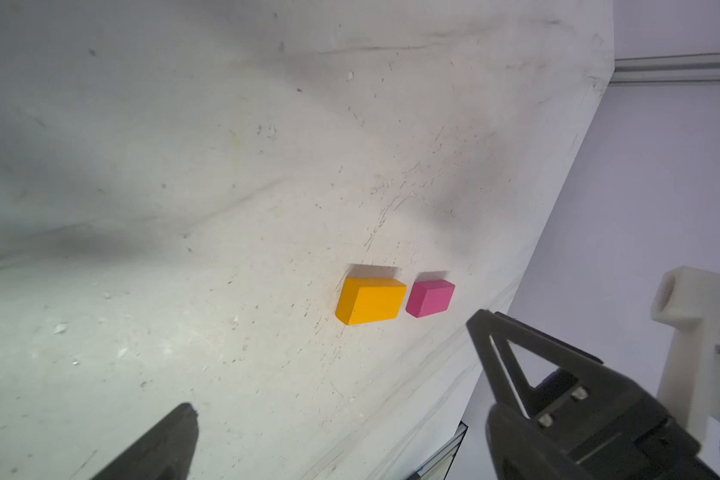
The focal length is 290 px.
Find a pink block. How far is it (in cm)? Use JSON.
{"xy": [431, 294], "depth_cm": 27.8}
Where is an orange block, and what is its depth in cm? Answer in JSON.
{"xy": [370, 297], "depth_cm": 21.2}
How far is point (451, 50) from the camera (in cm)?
20.3
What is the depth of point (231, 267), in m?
0.15
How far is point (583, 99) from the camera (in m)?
0.44
